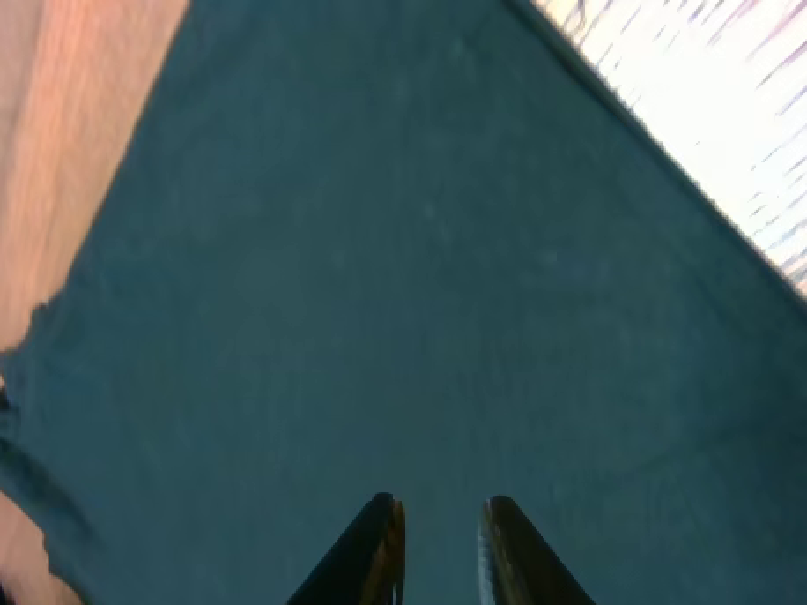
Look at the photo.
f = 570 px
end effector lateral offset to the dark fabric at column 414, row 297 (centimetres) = left: 1.2
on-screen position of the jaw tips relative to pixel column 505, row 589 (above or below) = above
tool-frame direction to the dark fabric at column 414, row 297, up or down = down
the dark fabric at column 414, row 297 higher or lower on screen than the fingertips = higher
